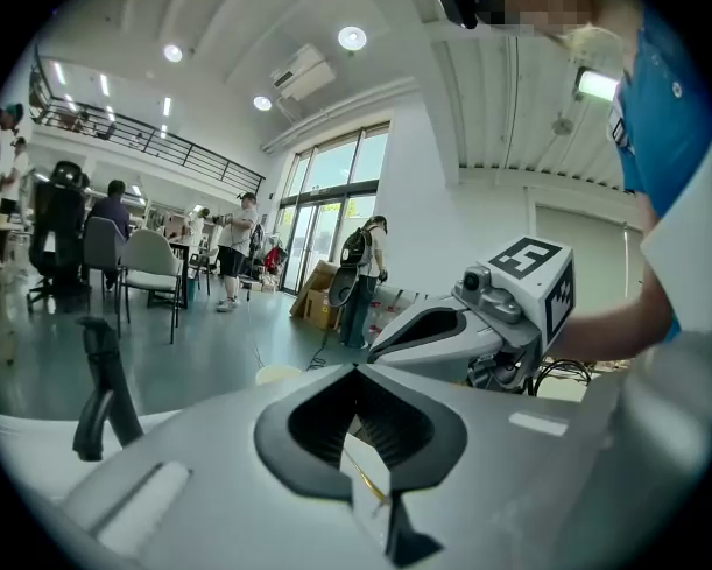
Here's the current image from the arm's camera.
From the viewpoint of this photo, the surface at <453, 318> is 153 mm away.
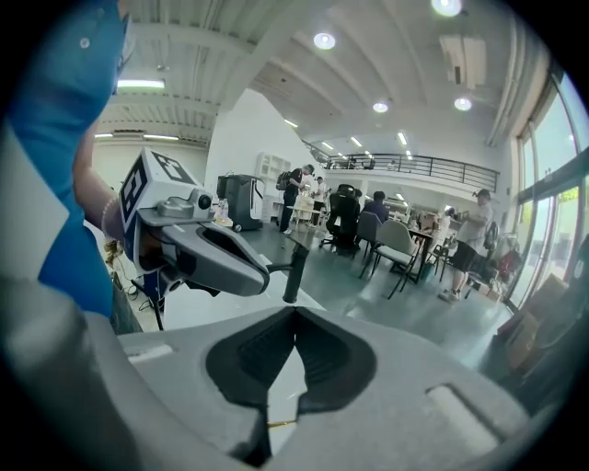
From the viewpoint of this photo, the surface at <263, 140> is 3242 mm away.
